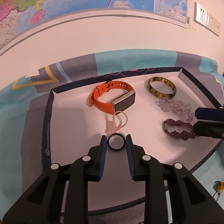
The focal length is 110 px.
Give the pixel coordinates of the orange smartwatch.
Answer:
(113, 98)

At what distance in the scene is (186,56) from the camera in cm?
26.5

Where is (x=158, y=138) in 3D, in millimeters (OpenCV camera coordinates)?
(63, 36, 131)

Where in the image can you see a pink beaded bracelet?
[117,121]

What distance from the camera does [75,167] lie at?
0.07m

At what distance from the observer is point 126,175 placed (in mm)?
104

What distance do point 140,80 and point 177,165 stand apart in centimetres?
17.7

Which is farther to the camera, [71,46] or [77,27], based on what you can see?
[71,46]

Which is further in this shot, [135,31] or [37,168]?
[135,31]

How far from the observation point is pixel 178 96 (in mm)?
181

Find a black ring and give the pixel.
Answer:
(116, 141)

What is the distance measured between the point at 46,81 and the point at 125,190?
0.879 ft

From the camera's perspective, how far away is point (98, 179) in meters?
0.07

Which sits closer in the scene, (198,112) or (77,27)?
(198,112)

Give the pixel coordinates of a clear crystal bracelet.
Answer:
[175, 105]

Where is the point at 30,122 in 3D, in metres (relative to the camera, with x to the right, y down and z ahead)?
(-0.152, 0.020, 0.153)

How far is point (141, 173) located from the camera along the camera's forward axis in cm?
6.5

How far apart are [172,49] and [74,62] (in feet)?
0.97

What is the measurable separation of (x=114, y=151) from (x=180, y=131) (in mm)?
101

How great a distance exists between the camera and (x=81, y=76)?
23.9 centimetres

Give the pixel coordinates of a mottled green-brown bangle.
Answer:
(162, 86)

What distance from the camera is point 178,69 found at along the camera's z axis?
0.21 metres

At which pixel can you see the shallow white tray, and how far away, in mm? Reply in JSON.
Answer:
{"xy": [73, 120], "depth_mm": 154}
